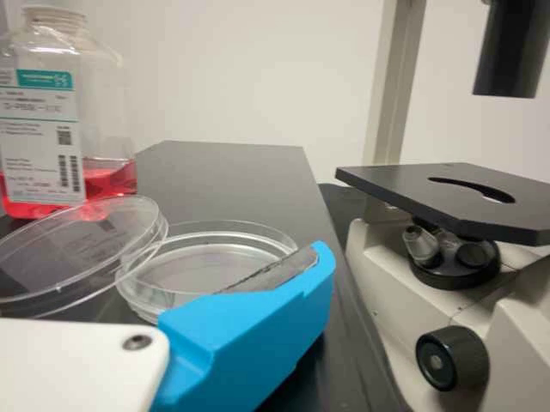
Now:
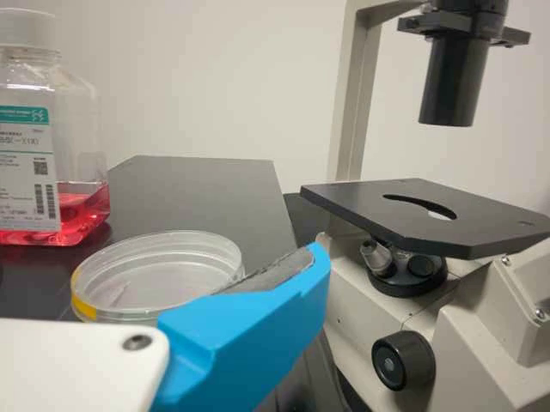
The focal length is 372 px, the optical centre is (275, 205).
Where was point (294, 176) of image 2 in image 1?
[324, 165]
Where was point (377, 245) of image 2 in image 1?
[422, 231]
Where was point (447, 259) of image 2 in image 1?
[501, 249]
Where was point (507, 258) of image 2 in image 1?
out of view
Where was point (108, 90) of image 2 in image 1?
[139, 77]
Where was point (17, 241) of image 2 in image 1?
[43, 215]
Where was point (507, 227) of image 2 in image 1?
out of view
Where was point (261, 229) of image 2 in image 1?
[294, 211]
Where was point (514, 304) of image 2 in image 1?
out of view
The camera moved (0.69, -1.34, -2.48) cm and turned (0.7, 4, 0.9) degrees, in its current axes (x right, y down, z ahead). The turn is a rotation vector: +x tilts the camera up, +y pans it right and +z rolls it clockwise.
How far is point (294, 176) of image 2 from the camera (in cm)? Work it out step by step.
Same point in image 1: (324, 165)
Lens distortion: small
Corrected for the turn = (324, 165) rotated by (-0.7, -4, -0.9) degrees = (297, 169)
Shift in y = 169 - 176 = -7 px, too small to triangulate
Depth: about 97.0 cm
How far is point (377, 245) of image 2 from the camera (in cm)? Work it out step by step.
Same point in image 1: (422, 231)
Lens distortion: small
Corrected for the turn = (422, 231) rotated by (-0.7, -4, -0.9) degrees = (393, 233)
Shift in x = 393 - 377 = 16 px
Pixels from centre = 393 - 275 = 118 px
Depth = (focal length * move right - pixels from centre * move ahead) / shift = (372 * 0.69 - 118 * (-2.48)) / 16 = (256.68 - (-292.64)) / 16 = 549.32 / 16 = 34.3 cm
